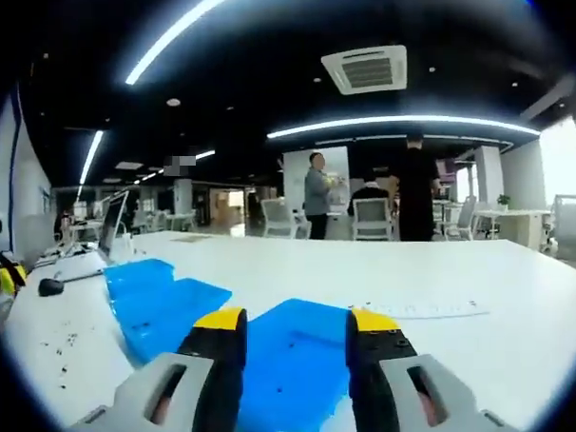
<question>depth from camera for the white paper strip located at x=414, y=310
Give it in feet. Format: JSON</question>
<answer>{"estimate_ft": 0.8}</answer>
<question>depth from camera for the point at x=214, y=271
Give it in feet. Format: JSON</question>
<answer>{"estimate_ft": 1.7}</answer>
<question>depth from camera for the point at x=375, y=88
Give it in feet. Format: JSON</question>
<answer>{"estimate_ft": 6.8}</answer>
<question>depth from camera for the point at x=285, y=113
Give it in feet. Format: JSON</question>
<answer>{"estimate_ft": 10.4}</answer>
<question>depth from camera for the point at x=277, y=166
Give it in feet. Format: JSON</question>
<answer>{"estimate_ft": 14.6}</answer>
